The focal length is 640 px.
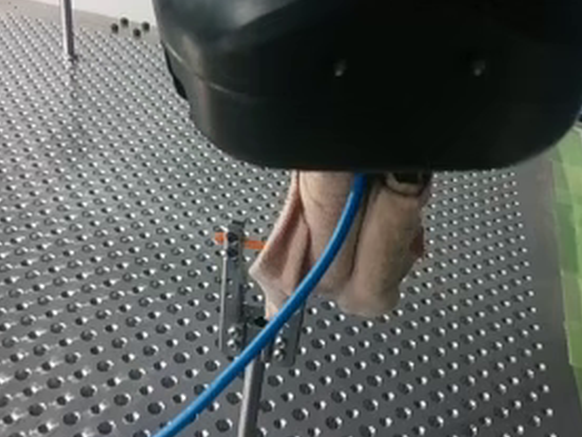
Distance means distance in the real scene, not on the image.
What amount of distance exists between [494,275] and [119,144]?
35.8 centimetres

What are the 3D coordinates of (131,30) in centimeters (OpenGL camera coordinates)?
(-20.9, 24.7, -86.1)

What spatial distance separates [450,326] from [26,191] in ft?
1.146

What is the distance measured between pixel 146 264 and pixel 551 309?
0.307m

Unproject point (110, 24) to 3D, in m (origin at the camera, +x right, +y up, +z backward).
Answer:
(-0.239, 0.258, -0.870)

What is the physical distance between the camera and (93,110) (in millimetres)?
660

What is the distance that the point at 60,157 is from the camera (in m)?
0.576

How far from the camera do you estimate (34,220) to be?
49.6 cm

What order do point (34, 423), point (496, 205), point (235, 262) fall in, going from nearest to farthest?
point (235, 262) < point (34, 423) < point (496, 205)

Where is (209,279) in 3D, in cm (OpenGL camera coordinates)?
(-5.8, -4.4, -46.3)

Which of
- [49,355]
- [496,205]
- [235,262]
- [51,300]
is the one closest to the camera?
[235,262]

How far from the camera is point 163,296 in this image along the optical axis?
44.6 centimetres

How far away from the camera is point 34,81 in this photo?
697 millimetres

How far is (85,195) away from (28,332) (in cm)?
15.9

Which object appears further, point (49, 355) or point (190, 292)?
point (190, 292)

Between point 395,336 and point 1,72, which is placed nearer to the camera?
point 395,336

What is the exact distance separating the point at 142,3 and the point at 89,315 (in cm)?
102.2

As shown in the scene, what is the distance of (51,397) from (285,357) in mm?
167

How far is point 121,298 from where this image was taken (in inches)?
17.20

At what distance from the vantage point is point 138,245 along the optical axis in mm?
485

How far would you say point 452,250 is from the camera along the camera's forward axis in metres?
0.534

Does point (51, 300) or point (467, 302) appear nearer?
point (51, 300)

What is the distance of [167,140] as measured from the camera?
62.9cm
